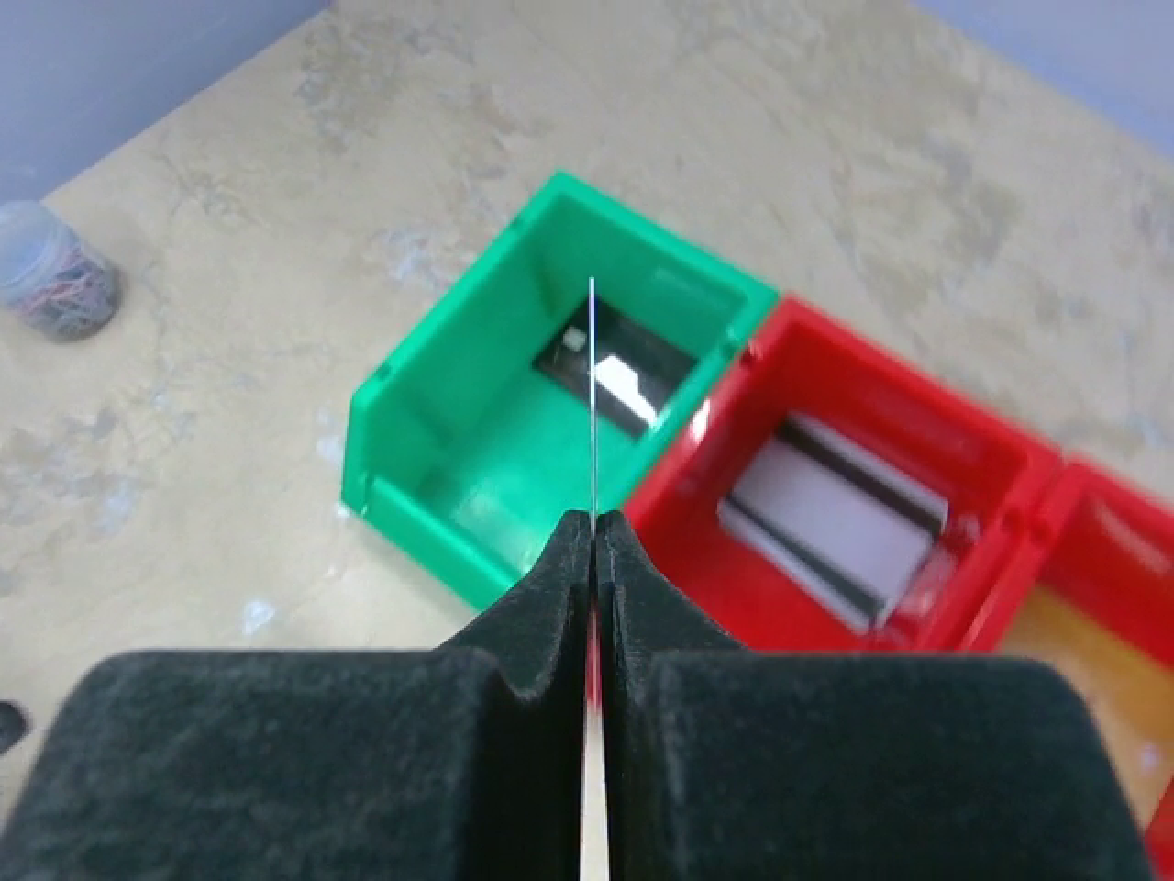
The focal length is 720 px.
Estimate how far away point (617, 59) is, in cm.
45.5
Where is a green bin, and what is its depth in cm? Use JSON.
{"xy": [450, 457], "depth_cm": 36.9}
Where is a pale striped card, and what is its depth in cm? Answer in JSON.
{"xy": [835, 524], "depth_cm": 32.8}
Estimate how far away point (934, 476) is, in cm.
31.6
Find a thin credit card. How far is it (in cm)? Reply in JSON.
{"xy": [633, 355], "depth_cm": 37.3}
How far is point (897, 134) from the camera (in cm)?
41.1
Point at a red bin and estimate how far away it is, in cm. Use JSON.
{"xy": [954, 432], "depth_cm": 27.8}
